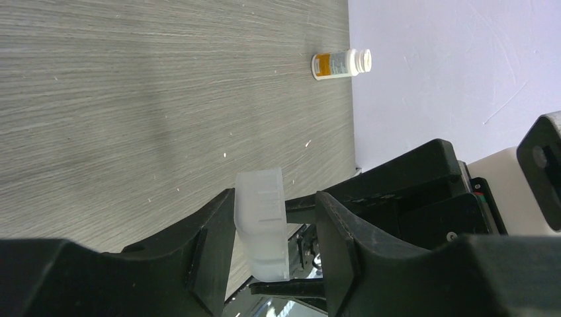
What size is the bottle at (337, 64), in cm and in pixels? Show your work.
True size ~ 11.5 cm
Opposite edges: (310, 68), (372, 60)
Size in pixels = sqrt((372 - 310)**2 + (68 - 60)**2) = 63 px
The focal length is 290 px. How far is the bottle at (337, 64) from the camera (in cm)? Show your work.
Distance from the camera = focal length * true size / size in pixels = 290 * 11.5 / 63 = 52.9 cm
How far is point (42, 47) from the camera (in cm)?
20.3
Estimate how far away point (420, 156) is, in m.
0.156
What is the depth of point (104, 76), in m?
0.239
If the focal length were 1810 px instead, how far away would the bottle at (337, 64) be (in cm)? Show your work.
Distance from the camera = focal length * true size / size in pixels = 1810 * 11.5 / 63 = 330.4 cm
